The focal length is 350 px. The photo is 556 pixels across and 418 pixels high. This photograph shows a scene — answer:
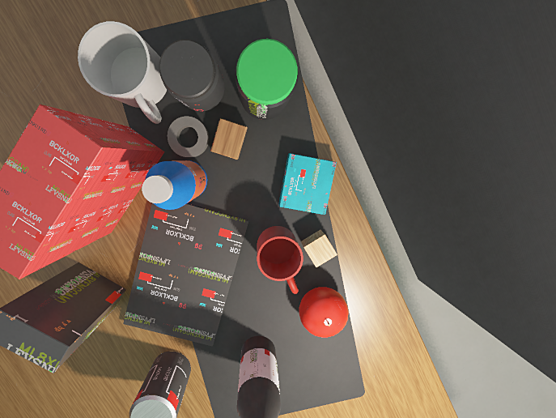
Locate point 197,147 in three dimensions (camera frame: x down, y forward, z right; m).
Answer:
(-0.092, 0.524, -0.123)

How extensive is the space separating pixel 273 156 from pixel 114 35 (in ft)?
0.89

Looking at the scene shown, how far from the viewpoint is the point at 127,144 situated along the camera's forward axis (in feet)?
1.33

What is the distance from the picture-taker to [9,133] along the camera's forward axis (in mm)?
522

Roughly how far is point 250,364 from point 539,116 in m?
0.57

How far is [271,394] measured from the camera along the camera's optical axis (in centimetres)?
45.4

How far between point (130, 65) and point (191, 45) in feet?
0.50

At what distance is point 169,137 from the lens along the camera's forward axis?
51.9cm

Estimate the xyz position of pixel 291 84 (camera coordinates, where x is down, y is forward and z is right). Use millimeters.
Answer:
(-138, 391, 15)

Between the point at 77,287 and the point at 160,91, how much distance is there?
1.020 feet

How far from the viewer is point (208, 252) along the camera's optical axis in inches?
21.93

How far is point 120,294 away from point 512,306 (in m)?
0.92

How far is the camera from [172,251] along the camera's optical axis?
0.55 meters

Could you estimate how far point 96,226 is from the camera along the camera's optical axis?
45.8 centimetres

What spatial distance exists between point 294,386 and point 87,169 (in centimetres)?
50.3

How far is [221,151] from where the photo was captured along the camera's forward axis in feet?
1.70

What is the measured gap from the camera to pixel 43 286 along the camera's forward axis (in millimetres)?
455

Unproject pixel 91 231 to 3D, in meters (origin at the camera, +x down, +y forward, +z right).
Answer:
(0.030, 0.452, -0.248)
